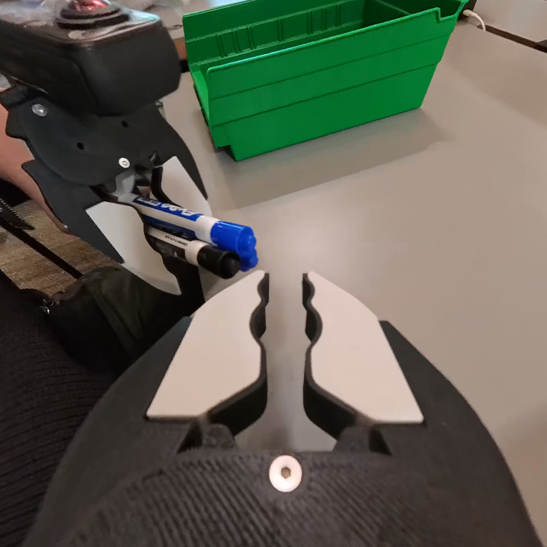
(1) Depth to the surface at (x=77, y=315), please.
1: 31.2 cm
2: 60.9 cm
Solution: 1
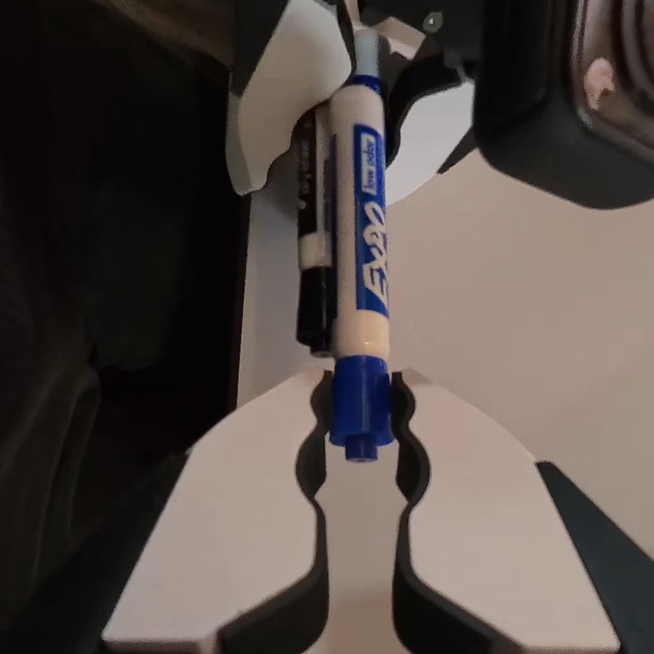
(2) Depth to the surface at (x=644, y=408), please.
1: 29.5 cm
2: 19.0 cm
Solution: 1
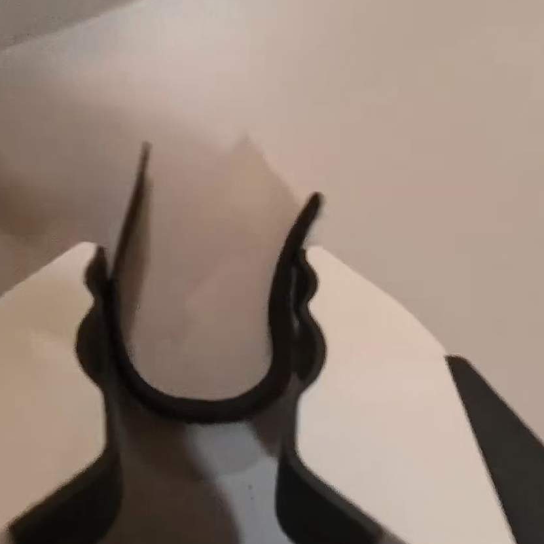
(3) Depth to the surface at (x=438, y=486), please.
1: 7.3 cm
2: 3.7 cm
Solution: 1
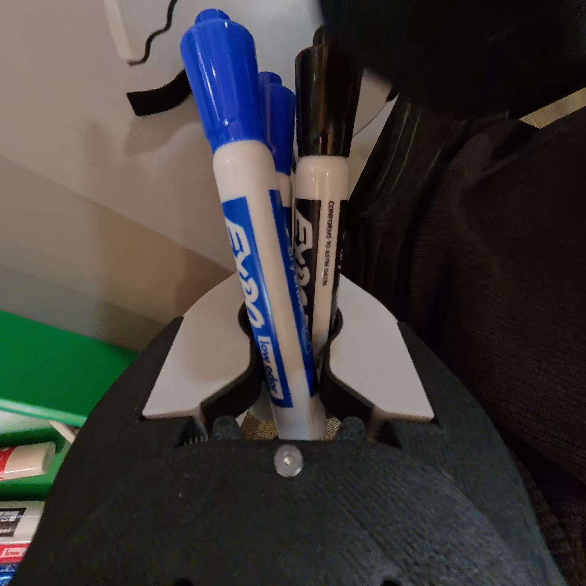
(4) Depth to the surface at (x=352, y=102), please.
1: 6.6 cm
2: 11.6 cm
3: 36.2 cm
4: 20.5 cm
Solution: 1
